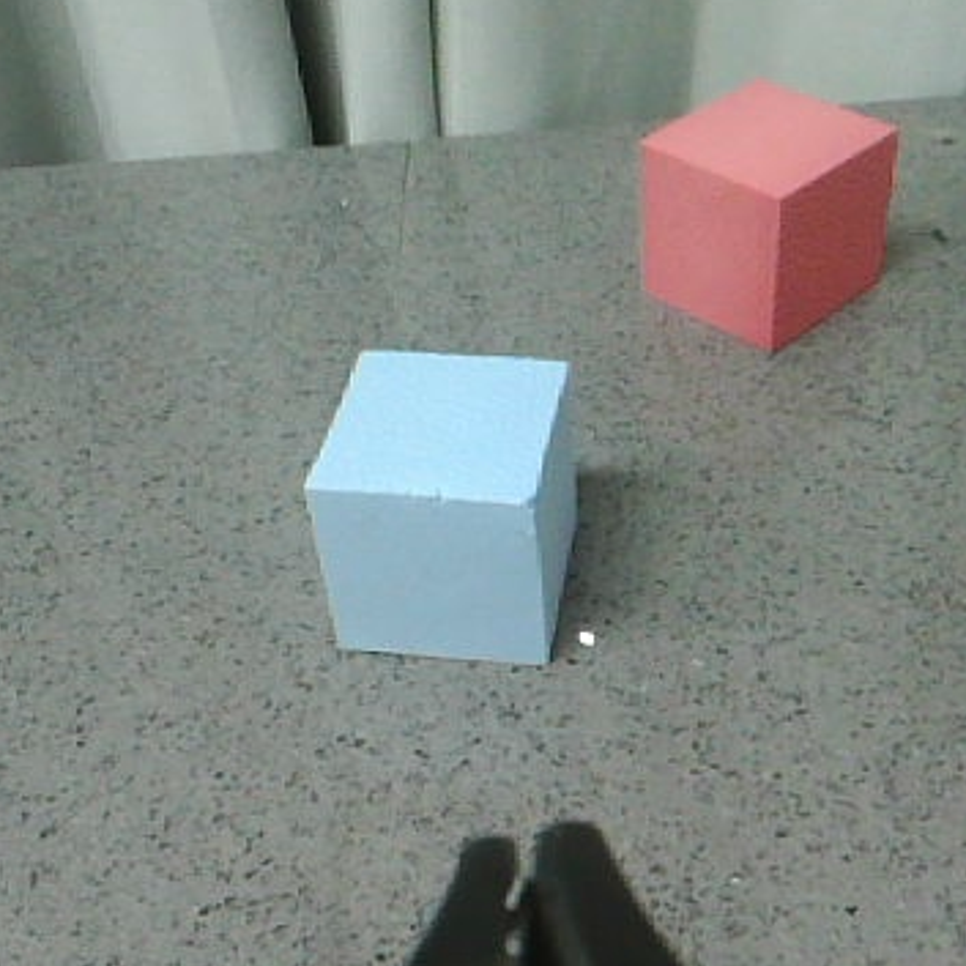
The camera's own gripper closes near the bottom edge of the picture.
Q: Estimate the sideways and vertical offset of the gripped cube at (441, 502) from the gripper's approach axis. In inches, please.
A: left by 1.0; down by 1.2
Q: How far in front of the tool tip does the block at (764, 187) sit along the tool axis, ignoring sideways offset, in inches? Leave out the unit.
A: 13.5
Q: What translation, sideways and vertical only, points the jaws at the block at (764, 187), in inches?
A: right by 2.7; up by 1.3
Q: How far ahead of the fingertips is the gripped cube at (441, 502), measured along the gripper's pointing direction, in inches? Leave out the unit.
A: 8.6
